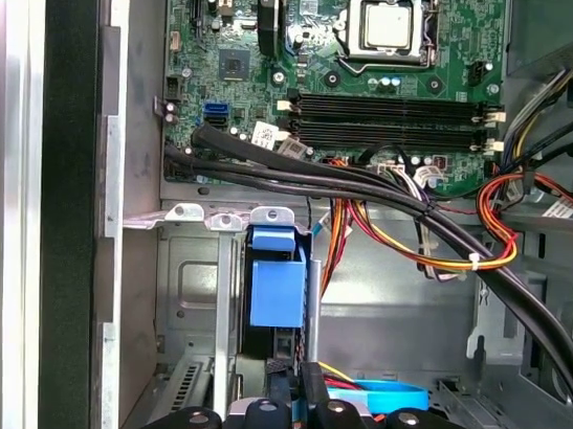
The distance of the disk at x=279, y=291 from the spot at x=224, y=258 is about 2.5 cm.
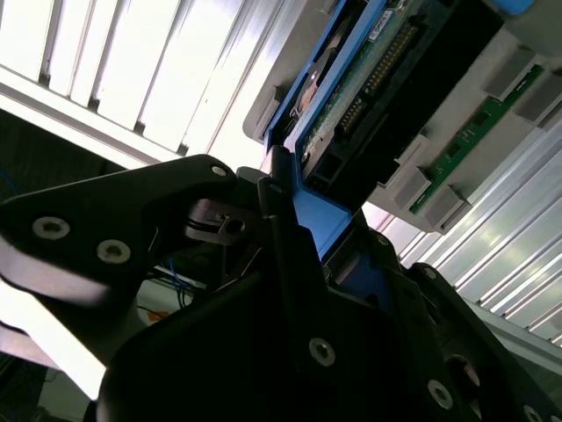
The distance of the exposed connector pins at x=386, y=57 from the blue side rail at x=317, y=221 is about 6.1 cm.
